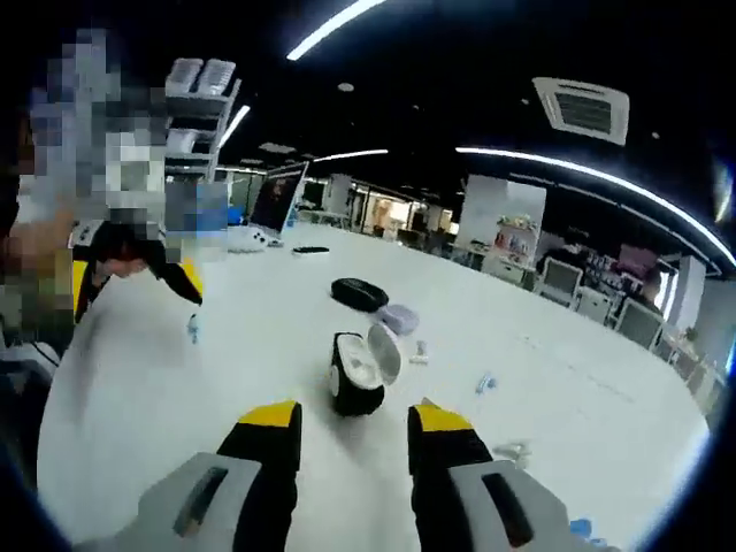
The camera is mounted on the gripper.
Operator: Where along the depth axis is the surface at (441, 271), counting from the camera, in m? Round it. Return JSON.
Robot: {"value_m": 0.74}
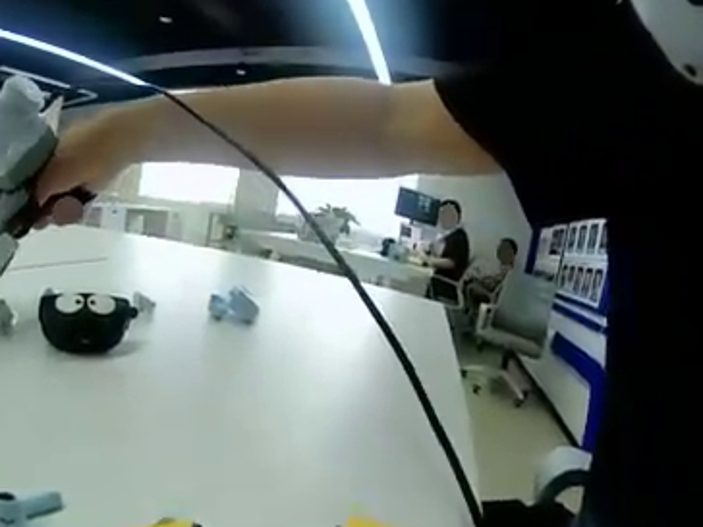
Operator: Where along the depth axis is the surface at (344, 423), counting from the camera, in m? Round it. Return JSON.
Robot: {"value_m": 0.24}
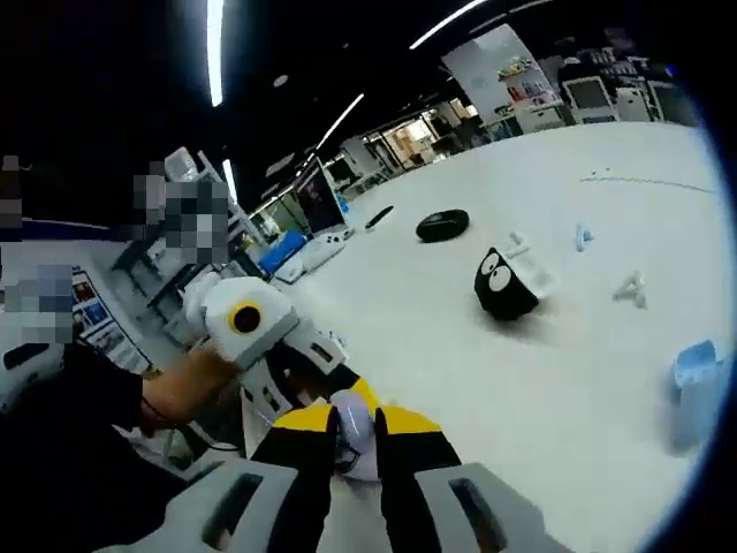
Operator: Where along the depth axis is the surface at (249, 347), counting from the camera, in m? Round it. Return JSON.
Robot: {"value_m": 0.18}
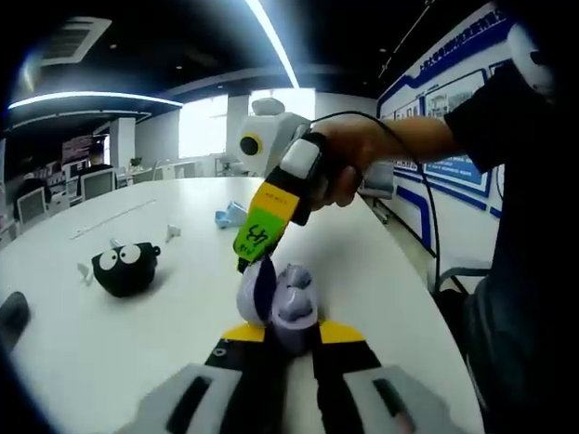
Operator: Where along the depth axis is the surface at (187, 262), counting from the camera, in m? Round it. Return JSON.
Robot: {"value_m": 0.19}
